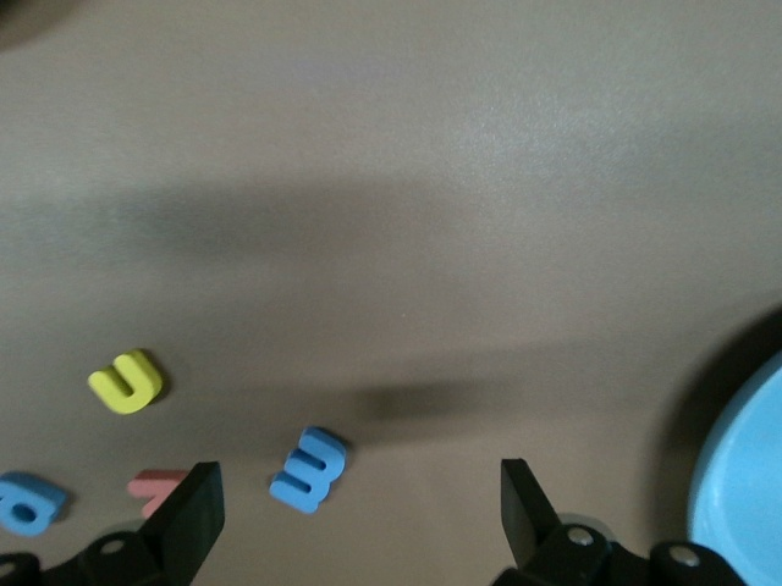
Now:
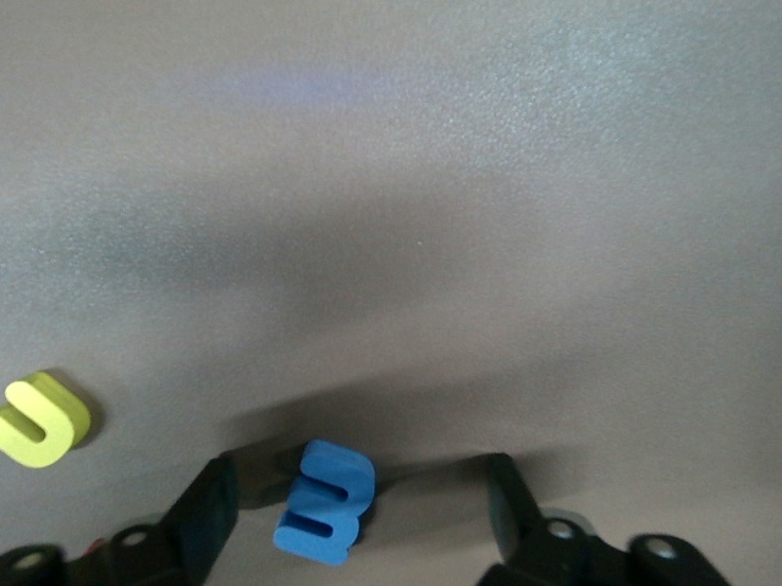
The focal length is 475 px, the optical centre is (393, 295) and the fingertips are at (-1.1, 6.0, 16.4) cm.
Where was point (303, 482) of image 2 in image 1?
[298, 453]
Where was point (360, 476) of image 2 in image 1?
[336, 455]
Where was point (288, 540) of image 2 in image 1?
[280, 491]
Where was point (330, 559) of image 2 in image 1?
[305, 508]
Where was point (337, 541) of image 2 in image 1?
[313, 497]
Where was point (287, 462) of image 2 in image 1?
[289, 438]
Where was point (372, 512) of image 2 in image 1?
[340, 480]
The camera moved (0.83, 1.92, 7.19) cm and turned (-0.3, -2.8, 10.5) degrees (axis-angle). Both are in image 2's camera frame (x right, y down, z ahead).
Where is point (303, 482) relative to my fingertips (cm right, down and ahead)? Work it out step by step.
Match in image 1: (298, 453)
Lens distortion: small
Corrected for the turn = (298, 453) rotated by (0.3, 2.8, -10.5) degrees = (352, 462)
Parallax in x = 352 - 303 = 49 px
Pixels from centre = 352 - 393 = -41 px
Depth = (focal length * move right - pixels from centre * move ahead) / parallax = (475 * 0.83 - (-41) * 7.19) / 49 = (394.25 - (-294.79)) / 49 = 689.04 / 49 = 14.1 cm
Right of the camera = (x - centre x) * depth / focal length = (303 - 393) * 14.1 / 475 = -2.7 cm
Down from the camera = (y - centre y) * depth / focal length = (482 - 295) * 14.1 / 475 = 5.6 cm
From the fingertips = (right, down, depth) - fingertips = (-2.7, 5.6, 14.1) - (-1.1, 6.0, 16.4) = (-1.6, -0.4, -2.3) cm
Is that point where the fingertips would close? yes
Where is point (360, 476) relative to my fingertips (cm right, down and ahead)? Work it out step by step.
Match in image 1: (336, 455)
Lens distortion: small
Corrected for the turn = (336, 455) rotated by (0.3, 2.8, -10.5) degrees = (389, 457)
Parallax in x = 389 - 360 = 29 px
Pixels from centre = 389 - 393 = -4 px
Depth = (focal length * move right - pixels from centre * move ahead) / parallax = (475 * 0.83 - (-4) * 7.19) / 29 = (394.25 - (-28.76)) / 29 = 423.01 / 29 = 14.6 cm
Right of the camera = (x - centre x) * depth / focal length = (360 - 393) * 14.6 / 475 = -1.0 cm
Down from the camera = (y - centre y) * depth / focal length = (476 - 295) * 14.6 / 475 = 5.6 cm
From the fingertips = (right, down, depth) - fingertips = (-1.0, 5.6, 14.6) - (-1.1, 6.0, 16.4) = (0.1, -0.4, -1.8) cm
Is that point where the fingertips would close? yes
